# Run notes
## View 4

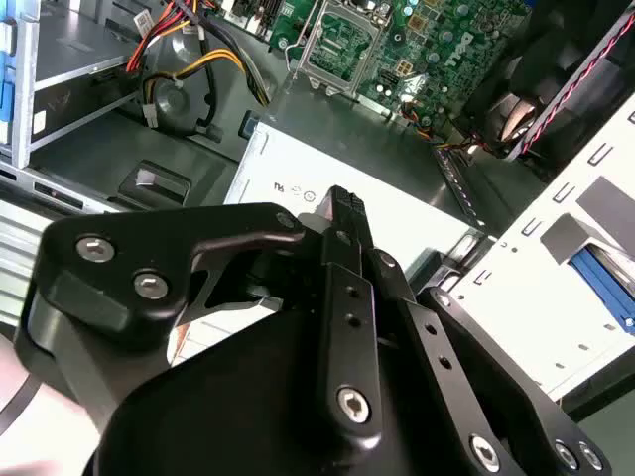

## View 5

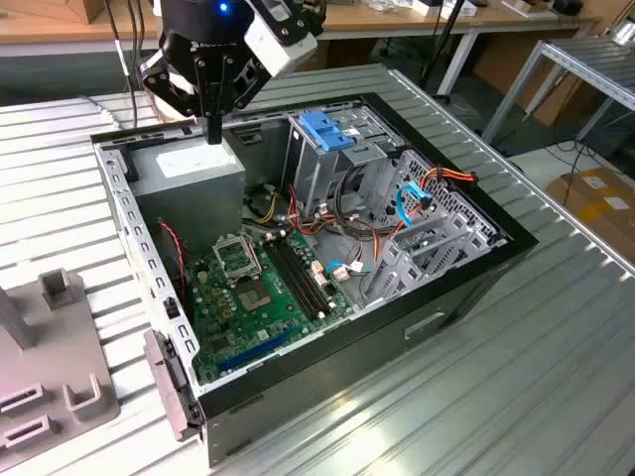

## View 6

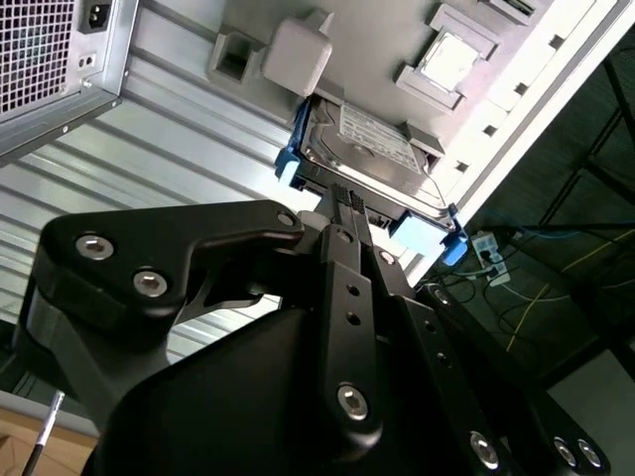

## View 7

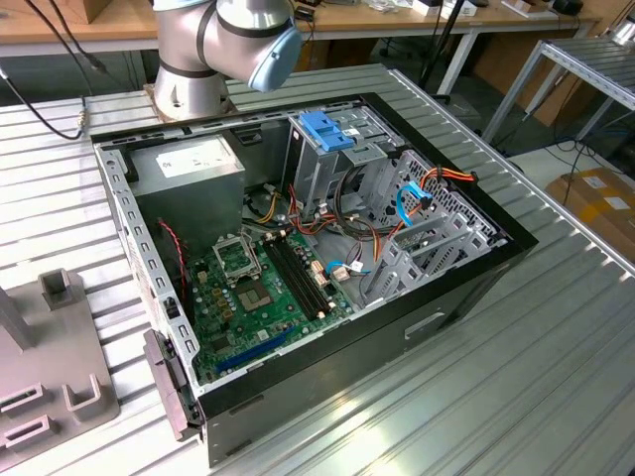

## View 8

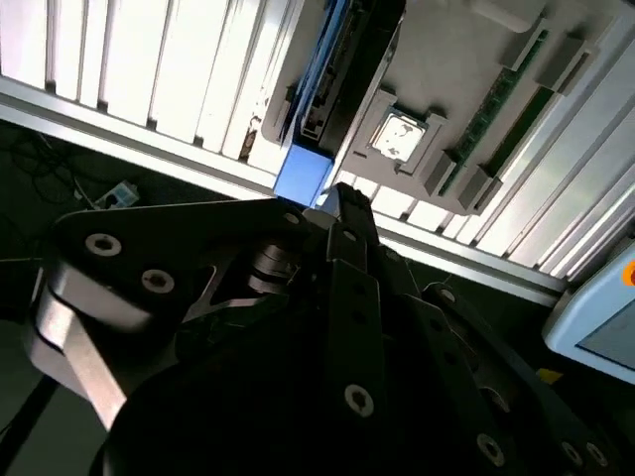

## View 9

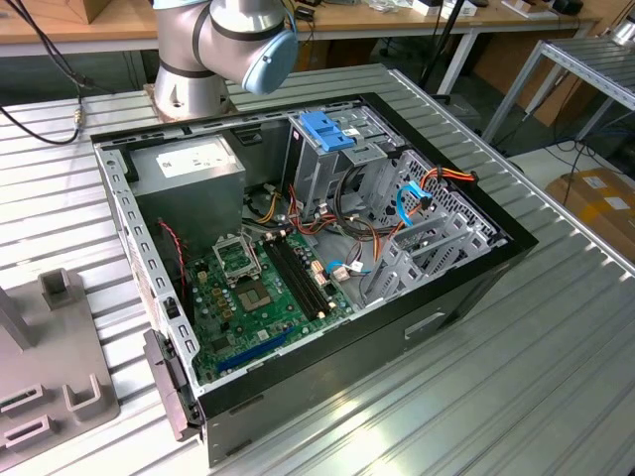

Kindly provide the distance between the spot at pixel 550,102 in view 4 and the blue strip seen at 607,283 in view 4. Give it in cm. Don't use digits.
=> twenty-two centimetres
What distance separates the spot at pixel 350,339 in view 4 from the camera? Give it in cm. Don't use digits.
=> eight centimetres
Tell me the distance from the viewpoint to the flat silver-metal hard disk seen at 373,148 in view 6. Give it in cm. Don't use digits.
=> twenty-six centimetres
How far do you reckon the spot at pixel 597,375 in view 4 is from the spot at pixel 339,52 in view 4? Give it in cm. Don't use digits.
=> one hundred ninety-seven centimetres
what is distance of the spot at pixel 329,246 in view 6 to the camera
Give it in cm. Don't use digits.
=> eleven centimetres
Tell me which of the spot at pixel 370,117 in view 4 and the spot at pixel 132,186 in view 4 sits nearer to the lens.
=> the spot at pixel 132,186 in view 4
